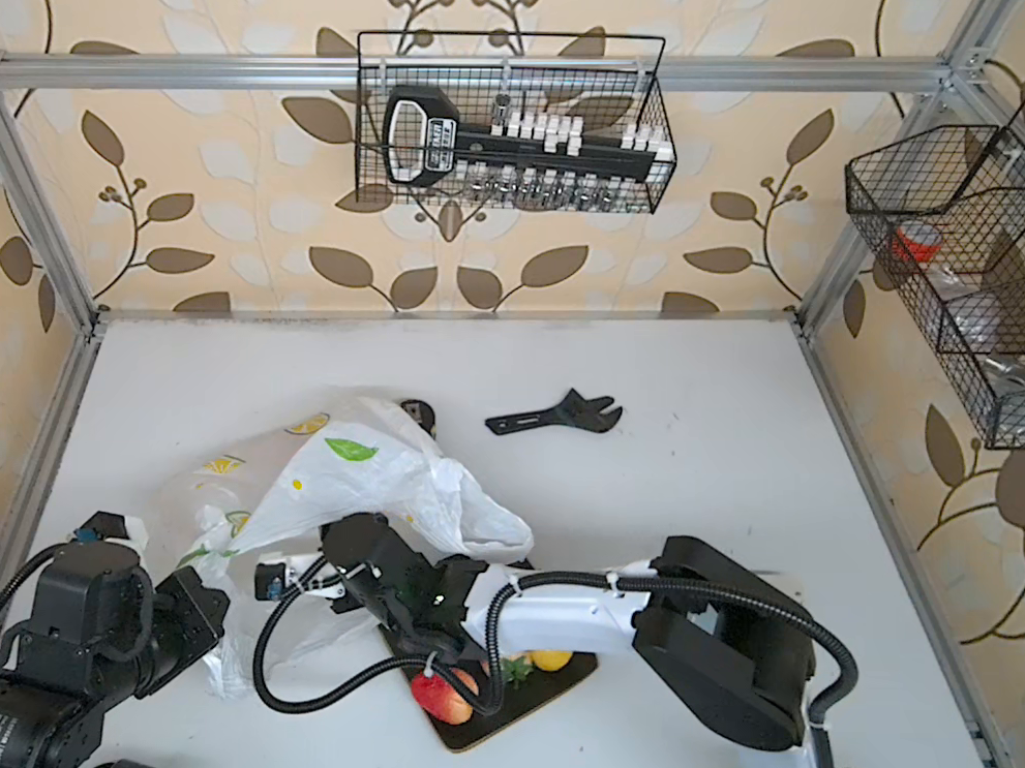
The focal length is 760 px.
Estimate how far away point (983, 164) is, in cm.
85.7
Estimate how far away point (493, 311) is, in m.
1.273
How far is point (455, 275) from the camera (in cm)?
121.3
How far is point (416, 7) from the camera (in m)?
0.895
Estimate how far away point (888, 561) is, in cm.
96.1
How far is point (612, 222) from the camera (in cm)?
113.4
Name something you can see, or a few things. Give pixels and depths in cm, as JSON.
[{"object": "black adjustable wrench", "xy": [597, 415], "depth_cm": 109.5}, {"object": "black socket set holder", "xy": [426, 136], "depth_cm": 85.6}, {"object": "clear bottle red cap", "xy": [1006, 376], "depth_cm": 73.3}]
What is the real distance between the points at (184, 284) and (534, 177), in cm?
60.3
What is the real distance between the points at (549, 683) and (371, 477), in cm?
30.2
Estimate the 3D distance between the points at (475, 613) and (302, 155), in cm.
67.5
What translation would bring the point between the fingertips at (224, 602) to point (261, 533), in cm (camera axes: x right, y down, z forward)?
2.5, -5.5, 4.7
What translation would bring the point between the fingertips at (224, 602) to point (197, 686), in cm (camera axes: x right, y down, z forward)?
-0.9, 5.5, -6.2
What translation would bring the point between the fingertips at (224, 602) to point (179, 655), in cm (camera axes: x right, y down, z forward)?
-1.1, 1.3, -10.8
